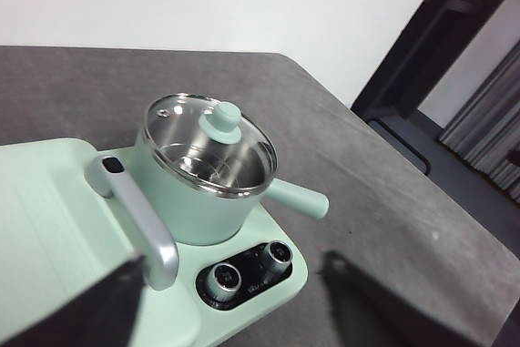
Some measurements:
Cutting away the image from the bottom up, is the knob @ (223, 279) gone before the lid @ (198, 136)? yes
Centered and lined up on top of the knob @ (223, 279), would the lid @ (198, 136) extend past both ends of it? yes
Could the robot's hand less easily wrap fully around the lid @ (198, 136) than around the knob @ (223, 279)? yes
